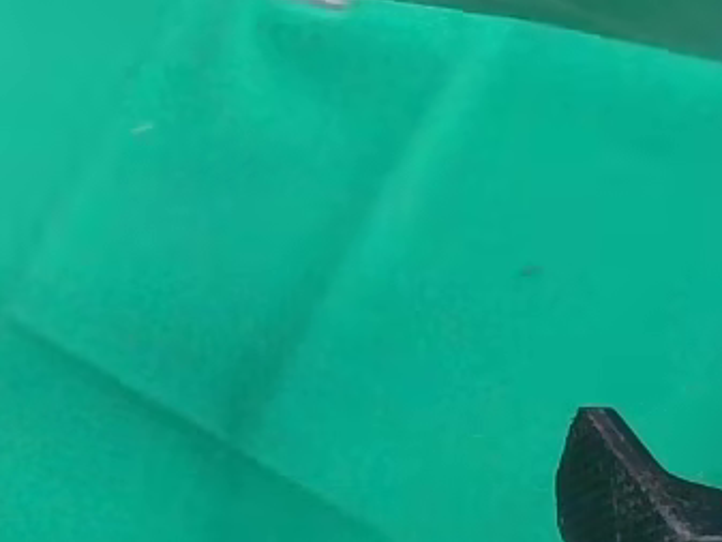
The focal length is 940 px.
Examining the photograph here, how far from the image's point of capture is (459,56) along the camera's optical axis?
0.593 m

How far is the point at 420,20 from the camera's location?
2.000 feet

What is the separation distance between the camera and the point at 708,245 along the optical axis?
0.508m

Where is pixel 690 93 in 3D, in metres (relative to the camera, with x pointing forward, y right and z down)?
(0.539, 0.170, -0.092)

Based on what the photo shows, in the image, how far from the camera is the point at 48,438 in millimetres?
610

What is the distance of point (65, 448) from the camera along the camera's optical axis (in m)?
0.603

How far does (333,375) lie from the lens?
55.6cm

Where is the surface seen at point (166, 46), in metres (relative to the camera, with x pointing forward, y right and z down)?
(0.670, -0.140, -0.159)

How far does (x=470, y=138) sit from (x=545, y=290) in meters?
0.105

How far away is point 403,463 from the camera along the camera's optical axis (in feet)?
1.725

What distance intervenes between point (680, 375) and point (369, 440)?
0.165 m

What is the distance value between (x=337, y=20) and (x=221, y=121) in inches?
3.86

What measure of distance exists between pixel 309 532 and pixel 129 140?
0.305 meters

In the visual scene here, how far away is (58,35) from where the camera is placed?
709mm

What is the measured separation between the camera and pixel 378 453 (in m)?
0.533

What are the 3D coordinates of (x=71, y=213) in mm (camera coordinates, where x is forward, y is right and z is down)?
(658, -208, -42)

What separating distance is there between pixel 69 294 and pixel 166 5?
0.219m

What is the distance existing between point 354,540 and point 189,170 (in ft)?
0.892
